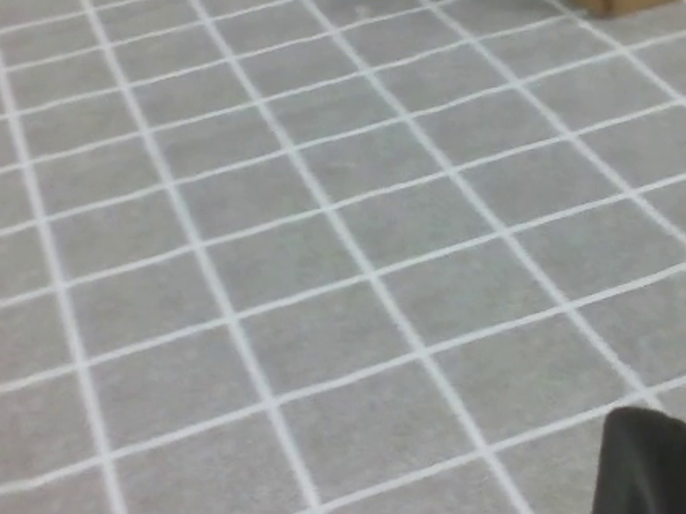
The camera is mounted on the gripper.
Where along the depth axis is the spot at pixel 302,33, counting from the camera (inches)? 17.5
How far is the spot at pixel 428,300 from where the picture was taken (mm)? 310
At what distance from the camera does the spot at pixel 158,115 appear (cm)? 40.3
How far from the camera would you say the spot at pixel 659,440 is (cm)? 10.1
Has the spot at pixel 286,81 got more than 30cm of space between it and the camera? Yes
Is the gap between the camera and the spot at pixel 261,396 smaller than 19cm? No
